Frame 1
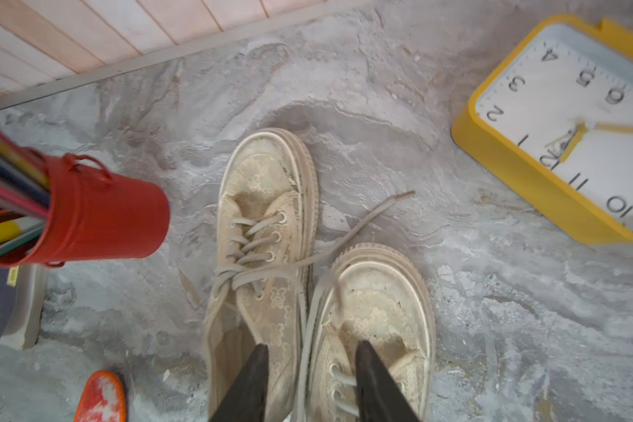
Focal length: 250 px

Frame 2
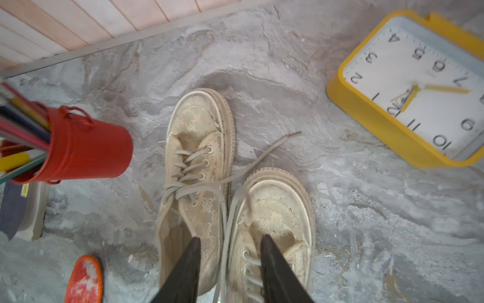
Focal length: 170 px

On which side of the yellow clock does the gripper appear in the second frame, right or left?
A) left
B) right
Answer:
A
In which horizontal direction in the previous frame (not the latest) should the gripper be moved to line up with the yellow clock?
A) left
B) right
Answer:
B
